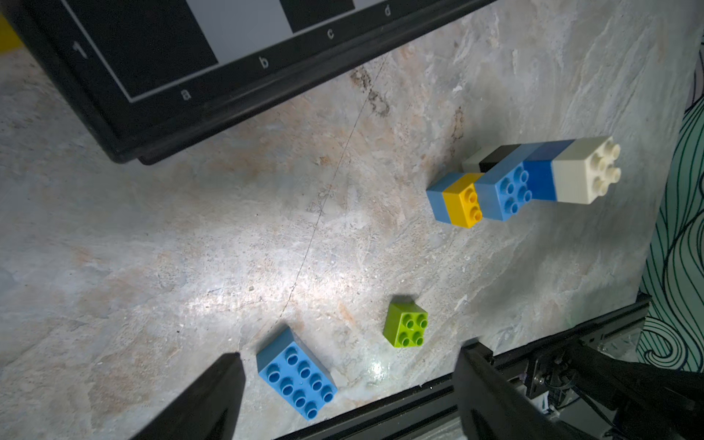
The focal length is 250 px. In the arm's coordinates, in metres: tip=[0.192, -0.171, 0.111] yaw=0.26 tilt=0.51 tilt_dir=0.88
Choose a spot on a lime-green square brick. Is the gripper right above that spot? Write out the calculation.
Lime-green square brick: at (407, 318)
Where the gripper would land: (291, 271)
Error right in the picture: about 0.095 m
Error up in the picture: about -0.048 m
Picture right, in the arm's axes = (cos(yaw), sin(yaw)) = (cos(0.26), sin(0.26)) = (0.966, 0.257)
Picture up, in the arm's axes = (-sin(yaw), cos(yaw)) = (-0.257, 0.966)
Move = error right * picture right + error up * picture up = 0.095 * (0.966, 0.257) + (-0.048) * (-0.257, 0.966) = (0.104, -0.022) m
Goal = tip + move = (0.192, -0.171) + (0.104, -0.022) = (0.296, -0.193) m
Length of the move = sqrt(0.104^2 + (-0.022)^2) = 0.106 m
Lined up (within 0.02 m)? 0.106 >= 0.02, so no
